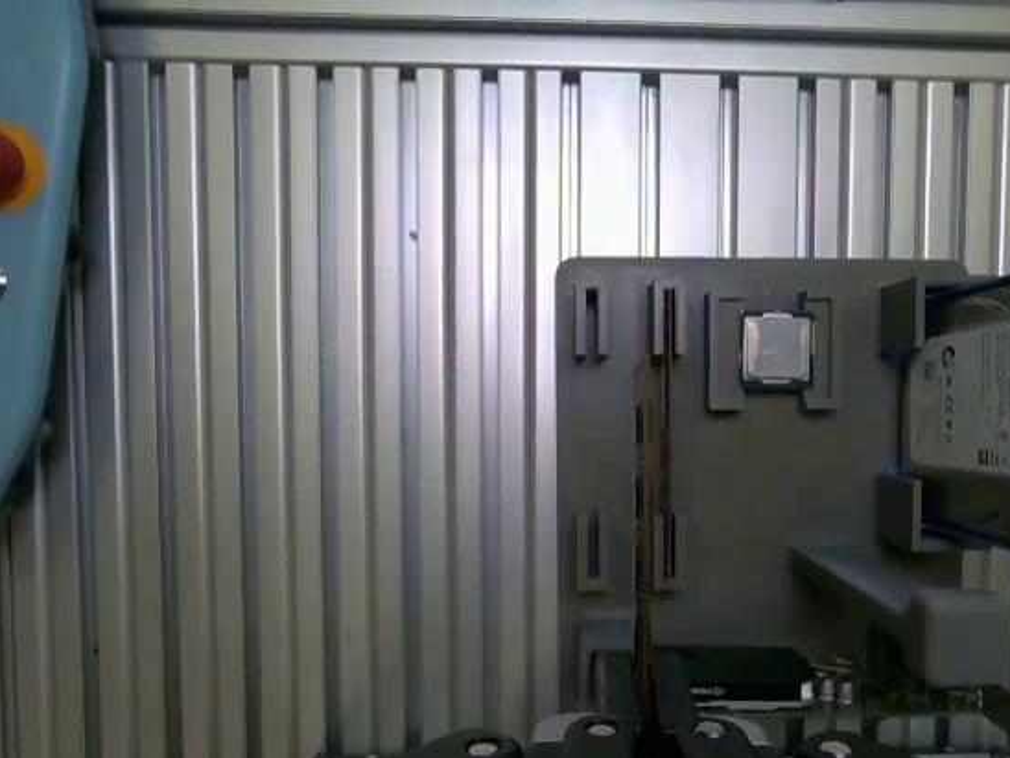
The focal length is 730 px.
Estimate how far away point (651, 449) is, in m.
0.350
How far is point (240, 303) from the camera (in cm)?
35.2
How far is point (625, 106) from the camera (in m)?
0.355
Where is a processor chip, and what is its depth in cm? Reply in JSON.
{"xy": [776, 340], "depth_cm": 34.6}
